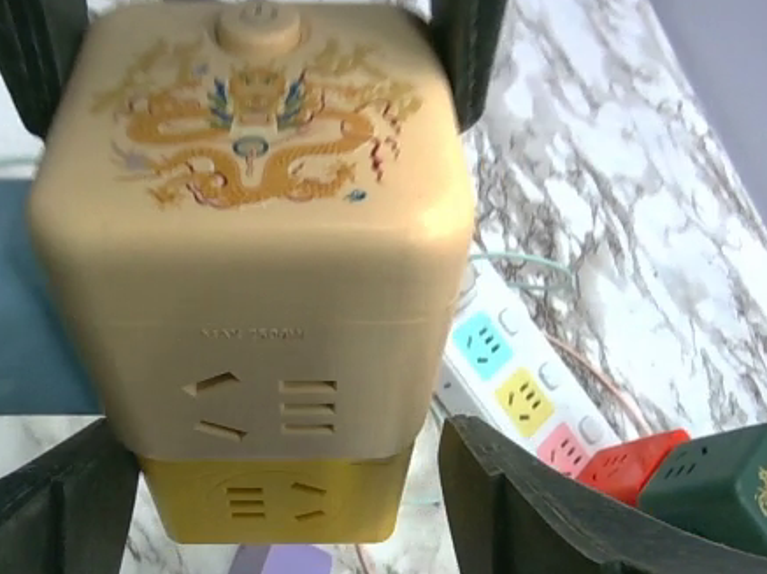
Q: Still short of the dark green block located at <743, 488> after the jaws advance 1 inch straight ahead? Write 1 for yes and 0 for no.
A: 1
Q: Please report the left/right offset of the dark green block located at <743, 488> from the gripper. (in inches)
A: 7.5 inches to the right
